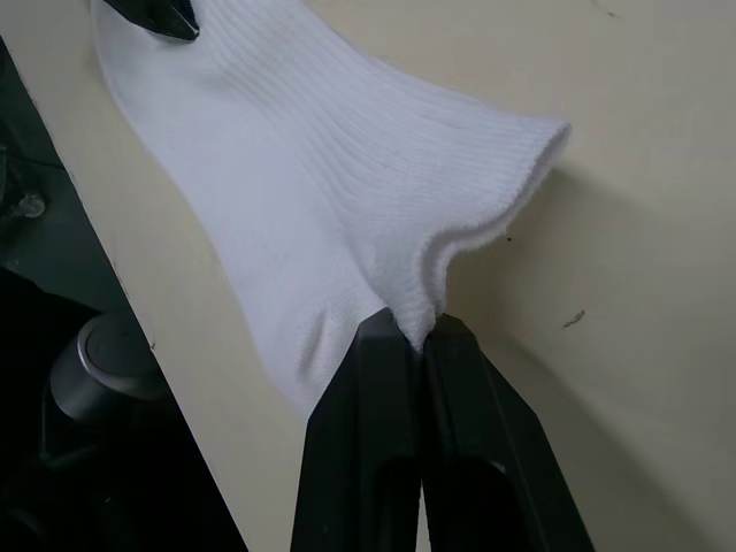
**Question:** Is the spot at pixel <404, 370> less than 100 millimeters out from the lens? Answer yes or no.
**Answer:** Yes.

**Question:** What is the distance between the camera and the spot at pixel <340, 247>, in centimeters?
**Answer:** 12.0 centimeters.

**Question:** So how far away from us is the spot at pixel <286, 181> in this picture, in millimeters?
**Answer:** 143 millimeters.

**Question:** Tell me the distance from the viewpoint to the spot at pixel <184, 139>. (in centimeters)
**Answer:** 17.5 centimeters.

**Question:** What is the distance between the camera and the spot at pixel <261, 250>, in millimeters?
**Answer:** 141 millimeters.

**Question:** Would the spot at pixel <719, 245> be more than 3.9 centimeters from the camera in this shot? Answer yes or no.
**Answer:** Yes.

